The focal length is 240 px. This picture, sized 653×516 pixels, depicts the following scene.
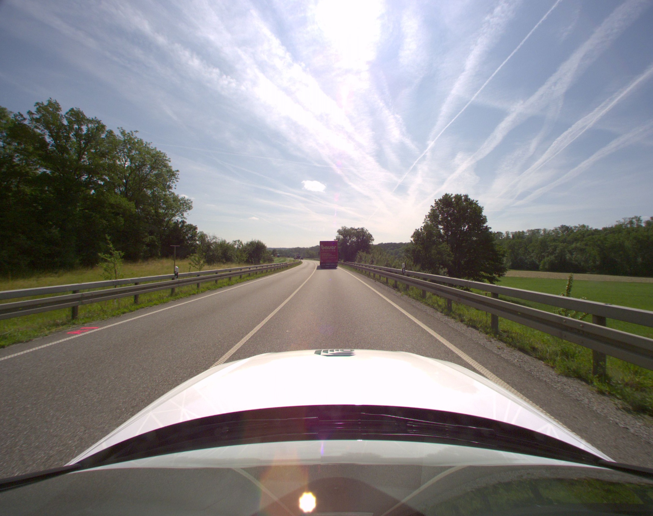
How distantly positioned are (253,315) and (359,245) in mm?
52378

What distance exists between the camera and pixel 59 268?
28.6 m

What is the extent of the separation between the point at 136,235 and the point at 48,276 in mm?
16752

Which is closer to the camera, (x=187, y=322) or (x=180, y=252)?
(x=187, y=322)

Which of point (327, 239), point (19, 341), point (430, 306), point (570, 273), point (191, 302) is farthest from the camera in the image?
point (327, 239)

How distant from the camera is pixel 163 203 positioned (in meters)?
46.3

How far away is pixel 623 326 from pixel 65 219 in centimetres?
7355

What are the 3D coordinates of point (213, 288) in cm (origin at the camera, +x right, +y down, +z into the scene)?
(-613, 162, 1271)

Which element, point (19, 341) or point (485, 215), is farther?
point (485, 215)

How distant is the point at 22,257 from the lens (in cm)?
2549

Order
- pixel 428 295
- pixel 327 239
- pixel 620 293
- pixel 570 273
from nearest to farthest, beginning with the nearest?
pixel 428 295
pixel 570 273
pixel 327 239
pixel 620 293

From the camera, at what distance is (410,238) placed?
42892 mm

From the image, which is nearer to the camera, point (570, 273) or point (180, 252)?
point (570, 273)

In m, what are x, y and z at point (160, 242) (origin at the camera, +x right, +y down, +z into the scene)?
(-36.63, -3.09, 52.47)

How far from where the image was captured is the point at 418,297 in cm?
876

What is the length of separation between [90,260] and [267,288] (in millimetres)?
35409

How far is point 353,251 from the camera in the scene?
195ft

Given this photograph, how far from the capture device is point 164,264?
39629 mm

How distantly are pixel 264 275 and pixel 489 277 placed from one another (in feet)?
158

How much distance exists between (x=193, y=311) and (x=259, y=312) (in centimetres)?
209

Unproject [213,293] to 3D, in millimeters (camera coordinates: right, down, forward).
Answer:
(-5203, 1610, 10781)

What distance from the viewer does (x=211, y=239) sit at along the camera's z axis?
173 ft

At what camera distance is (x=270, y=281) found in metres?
15.9
